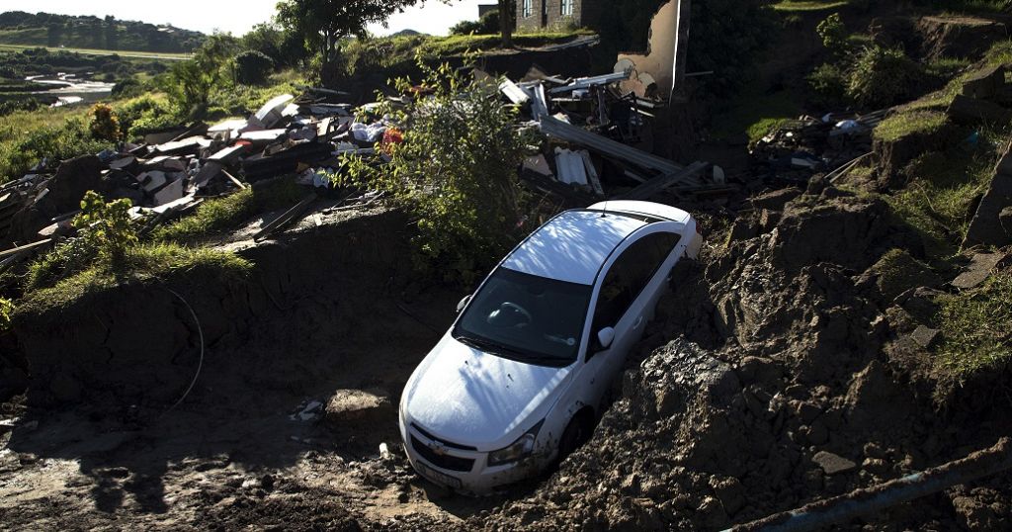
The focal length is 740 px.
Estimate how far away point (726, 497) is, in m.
4.852
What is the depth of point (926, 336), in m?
5.234
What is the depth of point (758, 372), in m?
5.559
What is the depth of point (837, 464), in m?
4.781
